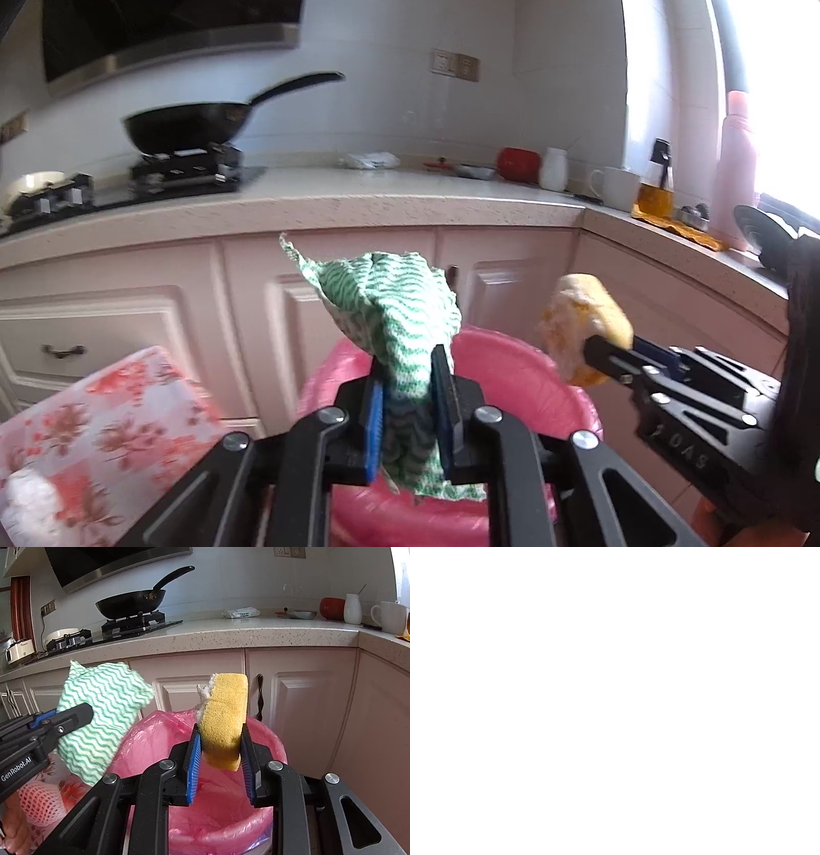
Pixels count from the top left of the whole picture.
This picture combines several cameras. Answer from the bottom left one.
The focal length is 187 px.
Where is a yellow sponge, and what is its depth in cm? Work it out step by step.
Pixel: (224, 717)
Endpoints: (196, 721), (245, 722)
Size in the image = √((245 − 196)² + (722 − 721)²) = 49 px
True size ≈ 3.2 cm
Distance from the camera = focal length × true size ÷ size in the image = 187 × 3.2 ÷ 49 = 12.2 cm
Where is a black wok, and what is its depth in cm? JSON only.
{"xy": [130, 603], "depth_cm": 58.1}
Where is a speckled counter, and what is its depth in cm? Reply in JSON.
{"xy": [248, 632], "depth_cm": 36.7}
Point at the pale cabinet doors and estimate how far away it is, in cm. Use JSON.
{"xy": [306, 690], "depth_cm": 43.5}
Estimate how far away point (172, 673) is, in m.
0.45
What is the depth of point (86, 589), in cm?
89.0
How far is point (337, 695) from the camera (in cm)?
43.0
